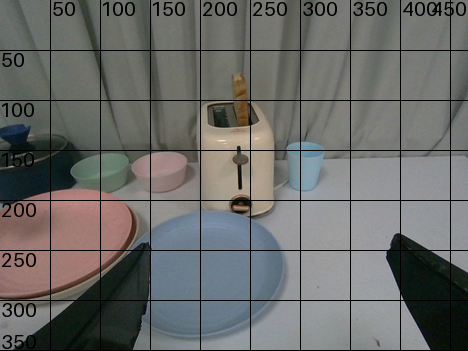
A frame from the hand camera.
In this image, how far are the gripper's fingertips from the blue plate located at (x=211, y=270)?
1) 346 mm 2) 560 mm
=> 1
